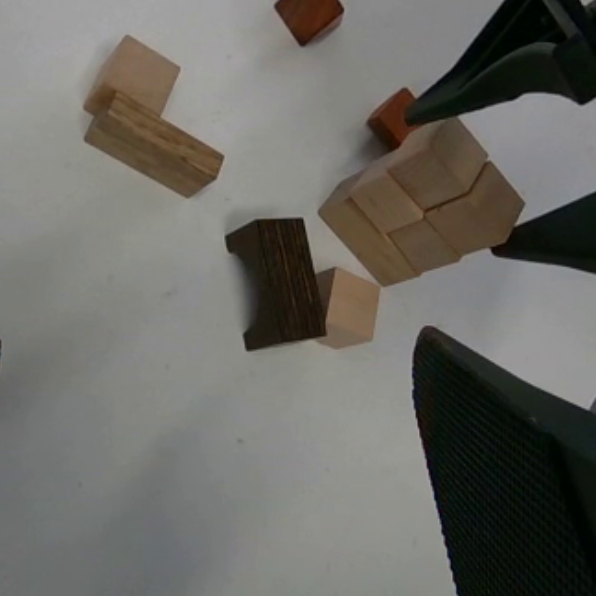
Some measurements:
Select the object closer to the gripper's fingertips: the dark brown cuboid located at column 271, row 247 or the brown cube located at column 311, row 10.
the dark brown cuboid

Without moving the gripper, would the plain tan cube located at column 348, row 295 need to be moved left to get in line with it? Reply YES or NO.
YES

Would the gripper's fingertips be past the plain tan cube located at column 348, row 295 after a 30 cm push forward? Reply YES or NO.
YES

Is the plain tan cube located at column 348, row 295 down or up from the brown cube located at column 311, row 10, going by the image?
down

